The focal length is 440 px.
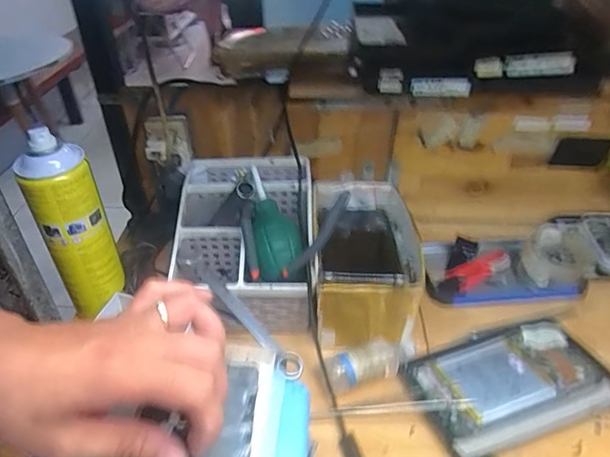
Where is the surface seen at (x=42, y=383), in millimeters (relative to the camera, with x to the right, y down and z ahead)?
(-134, 79, 208)

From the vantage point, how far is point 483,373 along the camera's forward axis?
42.1cm

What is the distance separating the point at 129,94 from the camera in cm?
52.4

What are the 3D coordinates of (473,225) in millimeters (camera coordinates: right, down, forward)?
(229, -4, 636)

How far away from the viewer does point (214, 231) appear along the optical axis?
1.551ft

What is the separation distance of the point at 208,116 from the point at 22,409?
1.389 ft

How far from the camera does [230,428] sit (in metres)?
0.254

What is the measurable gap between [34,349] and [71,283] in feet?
0.783

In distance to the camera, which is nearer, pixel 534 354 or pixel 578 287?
pixel 534 354

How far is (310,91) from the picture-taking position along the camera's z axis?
0.493 m

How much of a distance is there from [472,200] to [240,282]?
1.158 feet

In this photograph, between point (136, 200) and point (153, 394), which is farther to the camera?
point (136, 200)

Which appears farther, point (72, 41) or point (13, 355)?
point (72, 41)

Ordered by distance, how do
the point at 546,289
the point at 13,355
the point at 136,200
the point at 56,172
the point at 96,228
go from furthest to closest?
the point at 136,200 → the point at 546,289 → the point at 96,228 → the point at 56,172 → the point at 13,355

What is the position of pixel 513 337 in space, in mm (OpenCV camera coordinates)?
(205, 109, 463)

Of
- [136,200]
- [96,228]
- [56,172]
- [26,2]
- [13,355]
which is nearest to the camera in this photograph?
[13,355]

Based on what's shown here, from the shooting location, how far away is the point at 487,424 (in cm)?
39.2

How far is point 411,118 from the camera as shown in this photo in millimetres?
539

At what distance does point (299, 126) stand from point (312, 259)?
20.3 cm

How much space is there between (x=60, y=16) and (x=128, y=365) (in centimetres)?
139.5

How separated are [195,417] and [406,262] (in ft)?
0.994

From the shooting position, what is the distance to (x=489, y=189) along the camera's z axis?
1.977ft

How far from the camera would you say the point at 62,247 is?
40.6 centimetres
